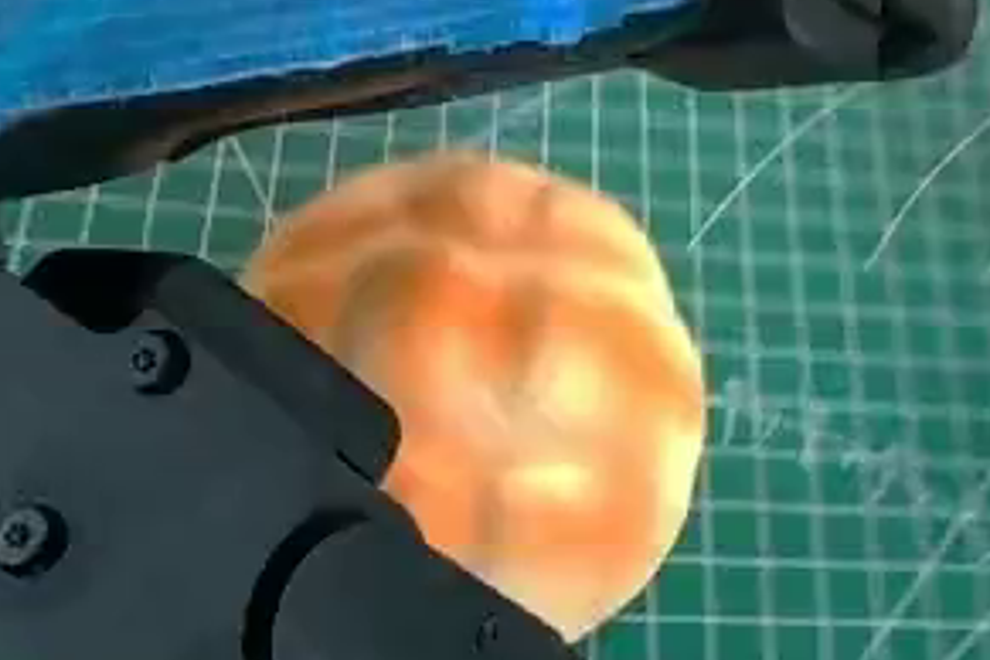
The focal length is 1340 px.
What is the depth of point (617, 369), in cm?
17.9
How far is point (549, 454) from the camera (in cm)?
17.2
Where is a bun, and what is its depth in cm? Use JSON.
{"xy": [505, 375], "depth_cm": 17.1}
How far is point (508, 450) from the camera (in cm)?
17.0
